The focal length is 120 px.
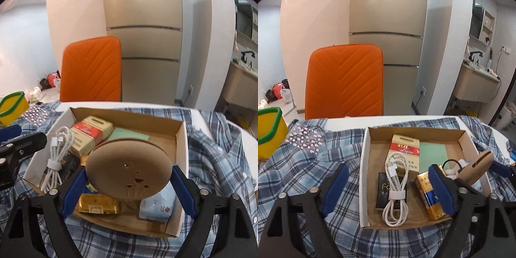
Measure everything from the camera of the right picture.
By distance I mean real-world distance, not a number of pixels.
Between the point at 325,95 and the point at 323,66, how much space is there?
0.444 feet

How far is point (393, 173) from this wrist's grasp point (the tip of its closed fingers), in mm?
43

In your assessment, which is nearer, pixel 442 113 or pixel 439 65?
pixel 439 65

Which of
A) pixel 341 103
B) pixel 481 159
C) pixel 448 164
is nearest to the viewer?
pixel 481 159

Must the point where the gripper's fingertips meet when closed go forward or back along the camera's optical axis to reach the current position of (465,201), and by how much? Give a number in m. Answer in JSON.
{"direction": "back", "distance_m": 0.074}

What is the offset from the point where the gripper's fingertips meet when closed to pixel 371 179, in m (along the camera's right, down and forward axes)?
(-0.027, 0.050, 0.072)

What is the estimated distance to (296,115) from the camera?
1454 mm

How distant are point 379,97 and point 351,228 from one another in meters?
0.425

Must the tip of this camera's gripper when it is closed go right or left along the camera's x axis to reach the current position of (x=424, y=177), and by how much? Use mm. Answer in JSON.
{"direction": "right", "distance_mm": 60}

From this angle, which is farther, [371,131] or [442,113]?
[442,113]

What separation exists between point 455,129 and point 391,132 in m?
0.154

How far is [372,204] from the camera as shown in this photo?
16.9 centimetres

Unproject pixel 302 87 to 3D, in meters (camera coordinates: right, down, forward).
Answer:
(-1.085, -0.540, 1.234)

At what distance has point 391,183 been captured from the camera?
0.160 m

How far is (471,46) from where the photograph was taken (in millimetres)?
1092

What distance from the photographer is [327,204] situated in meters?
0.060

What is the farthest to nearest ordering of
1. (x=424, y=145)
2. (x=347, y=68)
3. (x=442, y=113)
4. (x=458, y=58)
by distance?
(x=442, y=113) → (x=458, y=58) → (x=347, y=68) → (x=424, y=145)

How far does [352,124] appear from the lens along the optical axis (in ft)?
1.006

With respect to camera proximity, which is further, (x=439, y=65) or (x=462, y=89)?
(x=462, y=89)

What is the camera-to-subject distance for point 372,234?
13.7 centimetres

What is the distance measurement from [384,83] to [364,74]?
510 mm

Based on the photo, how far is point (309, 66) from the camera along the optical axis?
41.3cm

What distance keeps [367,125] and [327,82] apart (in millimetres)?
311

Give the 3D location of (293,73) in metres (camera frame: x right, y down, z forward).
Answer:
(-1.150, -0.695, 1.059)

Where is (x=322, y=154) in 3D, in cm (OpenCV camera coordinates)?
(-13.7, 5.3, 22.9)

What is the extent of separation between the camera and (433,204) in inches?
6.08

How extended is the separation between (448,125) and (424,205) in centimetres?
25.4
